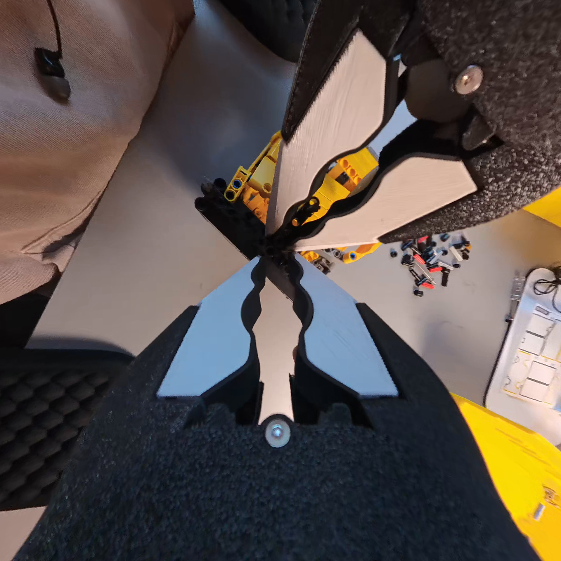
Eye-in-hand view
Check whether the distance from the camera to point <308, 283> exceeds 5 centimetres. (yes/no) yes
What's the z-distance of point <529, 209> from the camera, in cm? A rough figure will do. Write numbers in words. thirty-two centimetres
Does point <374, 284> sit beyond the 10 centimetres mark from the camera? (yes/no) yes
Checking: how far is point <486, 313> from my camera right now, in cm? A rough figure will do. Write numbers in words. thirty-two centimetres
